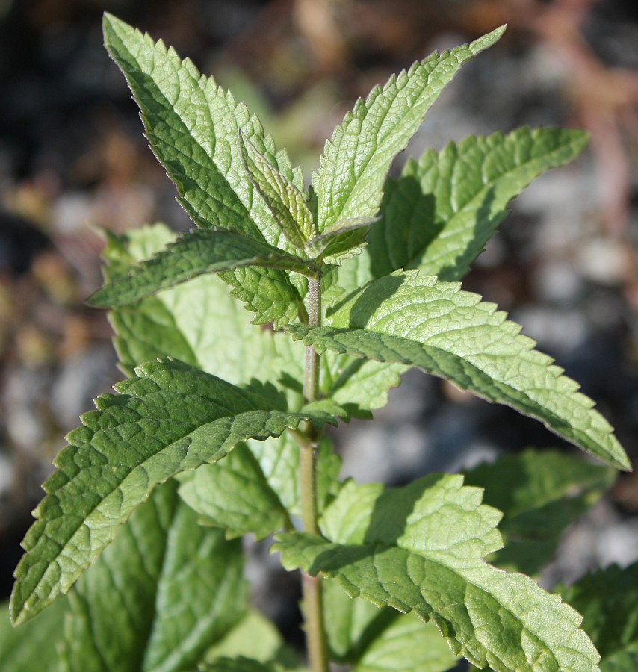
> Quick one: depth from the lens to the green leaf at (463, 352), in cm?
19.9 cm
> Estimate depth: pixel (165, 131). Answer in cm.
22.2 cm
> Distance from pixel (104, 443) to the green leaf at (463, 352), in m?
0.064 m
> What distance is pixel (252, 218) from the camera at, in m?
0.227 m
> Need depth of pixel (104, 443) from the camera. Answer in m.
0.200 m
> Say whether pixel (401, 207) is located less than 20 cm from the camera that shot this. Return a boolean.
false
